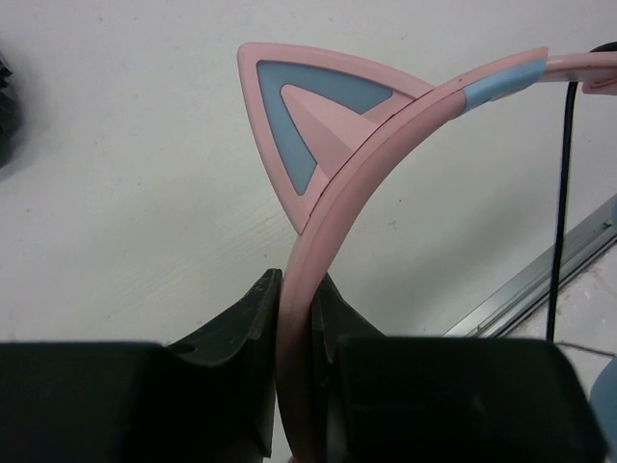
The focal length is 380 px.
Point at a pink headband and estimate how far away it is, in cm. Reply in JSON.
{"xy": [337, 118], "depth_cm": 10.2}
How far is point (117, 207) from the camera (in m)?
0.352
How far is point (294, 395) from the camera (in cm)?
10.7
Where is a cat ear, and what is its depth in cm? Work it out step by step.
Pixel: (315, 101)
Edges: (241, 47), (355, 150)
Apparent span = √((355 - 241)² + (150 - 47)²) = 154 px
Real span ≈ 4.1 cm
Distance = focal length × real span / apparent span = 380 × 4.1 / 154 = 10.1 cm
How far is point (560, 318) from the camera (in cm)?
37.1
